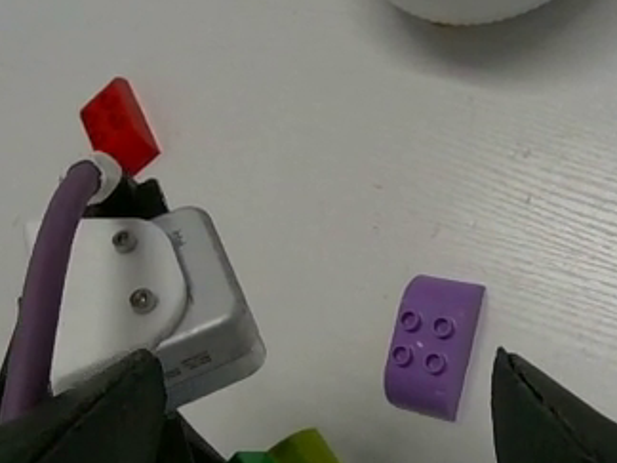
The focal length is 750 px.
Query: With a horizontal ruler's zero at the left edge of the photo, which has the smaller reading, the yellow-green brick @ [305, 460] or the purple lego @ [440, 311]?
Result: the yellow-green brick
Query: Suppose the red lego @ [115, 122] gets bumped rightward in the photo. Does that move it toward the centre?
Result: yes
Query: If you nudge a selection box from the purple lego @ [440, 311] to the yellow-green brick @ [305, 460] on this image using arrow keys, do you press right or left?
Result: left
